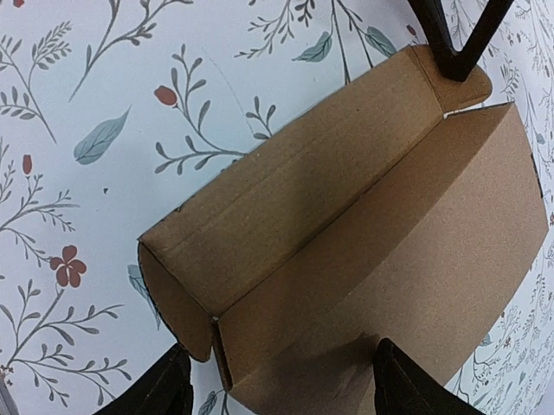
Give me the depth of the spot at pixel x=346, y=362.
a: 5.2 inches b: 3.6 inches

b

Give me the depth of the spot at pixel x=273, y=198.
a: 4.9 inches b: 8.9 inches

a

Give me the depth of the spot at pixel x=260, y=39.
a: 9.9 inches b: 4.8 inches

b

